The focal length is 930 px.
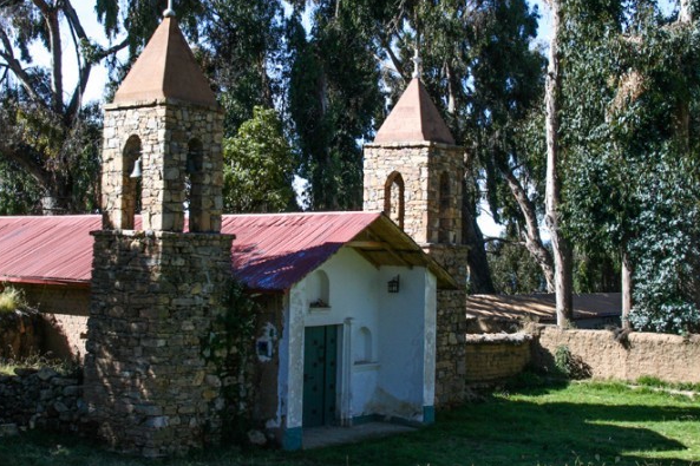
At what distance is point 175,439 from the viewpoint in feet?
45.4

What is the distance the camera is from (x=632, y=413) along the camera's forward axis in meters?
19.6

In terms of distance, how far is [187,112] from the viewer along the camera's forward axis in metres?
14.3

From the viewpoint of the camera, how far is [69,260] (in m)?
18.5

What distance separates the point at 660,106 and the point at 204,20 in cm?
1604

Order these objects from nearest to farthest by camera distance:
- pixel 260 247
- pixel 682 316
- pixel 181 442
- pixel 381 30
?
pixel 181 442 < pixel 260 247 < pixel 682 316 < pixel 381 30

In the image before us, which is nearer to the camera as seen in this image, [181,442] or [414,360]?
[181,442]

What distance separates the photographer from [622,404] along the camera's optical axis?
20796 mm

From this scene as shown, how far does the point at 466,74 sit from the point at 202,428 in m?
22.7

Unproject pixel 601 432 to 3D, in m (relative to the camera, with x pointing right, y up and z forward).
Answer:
(4.55, -3.61, 17.10)

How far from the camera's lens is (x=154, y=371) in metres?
13.7

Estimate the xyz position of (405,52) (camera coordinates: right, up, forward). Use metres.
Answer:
(2.07, 6.74, 34.56)

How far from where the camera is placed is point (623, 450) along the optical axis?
1539cm

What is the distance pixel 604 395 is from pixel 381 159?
7.74 metres

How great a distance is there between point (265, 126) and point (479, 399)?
11.4 m

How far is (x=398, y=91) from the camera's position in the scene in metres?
35.1

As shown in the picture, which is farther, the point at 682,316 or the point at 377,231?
the point at 682,316

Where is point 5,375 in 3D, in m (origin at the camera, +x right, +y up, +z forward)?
(-5.56, -2.30, 14.96)

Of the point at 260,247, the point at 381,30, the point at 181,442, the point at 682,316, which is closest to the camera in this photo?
the point at 181,442

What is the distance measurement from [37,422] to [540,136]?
780 inches

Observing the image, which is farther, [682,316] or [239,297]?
[682,316]

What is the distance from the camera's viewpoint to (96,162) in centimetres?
2902

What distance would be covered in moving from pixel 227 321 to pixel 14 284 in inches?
250
